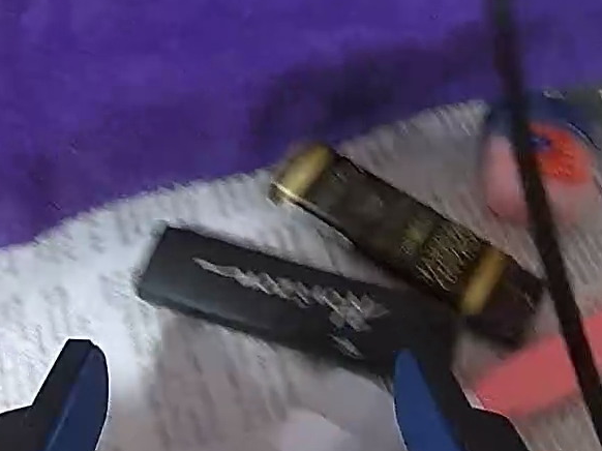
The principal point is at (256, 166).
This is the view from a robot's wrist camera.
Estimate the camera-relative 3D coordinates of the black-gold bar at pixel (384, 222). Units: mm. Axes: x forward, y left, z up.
[163, -35, -8]

